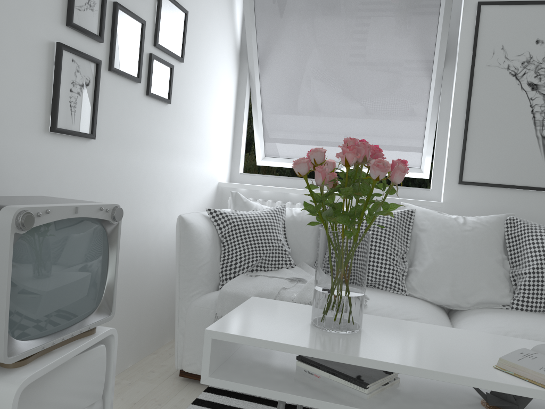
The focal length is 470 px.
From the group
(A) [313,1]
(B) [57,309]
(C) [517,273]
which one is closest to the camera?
(B) [57,309]

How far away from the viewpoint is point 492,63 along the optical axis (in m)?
2.75

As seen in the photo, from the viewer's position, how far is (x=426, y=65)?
3009 mm

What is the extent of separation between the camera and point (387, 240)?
2.43 m

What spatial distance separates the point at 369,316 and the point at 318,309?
0.29 metres

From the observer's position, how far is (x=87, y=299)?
1.31 metres

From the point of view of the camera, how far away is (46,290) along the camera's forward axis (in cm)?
114

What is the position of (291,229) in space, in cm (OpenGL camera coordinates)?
(11, -14, -263)

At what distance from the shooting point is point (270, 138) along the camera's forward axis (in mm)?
3588

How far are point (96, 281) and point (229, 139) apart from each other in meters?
2.05

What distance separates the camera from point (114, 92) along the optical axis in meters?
1.96

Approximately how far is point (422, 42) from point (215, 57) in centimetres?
129

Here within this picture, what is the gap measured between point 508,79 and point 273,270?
1.75 metres

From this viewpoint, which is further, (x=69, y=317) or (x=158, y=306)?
(x=158, y=306)

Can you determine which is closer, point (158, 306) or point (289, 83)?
point (158, 306)

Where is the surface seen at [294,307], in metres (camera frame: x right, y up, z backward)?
(0.08, -0.37, -1.69)

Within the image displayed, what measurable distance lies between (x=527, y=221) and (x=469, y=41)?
111 cm

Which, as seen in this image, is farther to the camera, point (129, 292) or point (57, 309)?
point (129, 292)

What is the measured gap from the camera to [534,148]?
8.88 feet

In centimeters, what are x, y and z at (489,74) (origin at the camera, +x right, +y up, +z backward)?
(127, 76, -276)

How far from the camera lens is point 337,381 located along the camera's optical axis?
1374 millimetres

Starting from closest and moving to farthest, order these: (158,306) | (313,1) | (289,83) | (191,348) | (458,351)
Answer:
1. (458,351)
2. (191,348)
3. (158,306)
4. (313,1)
5. (289,83)

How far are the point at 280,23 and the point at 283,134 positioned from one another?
0.79 metres
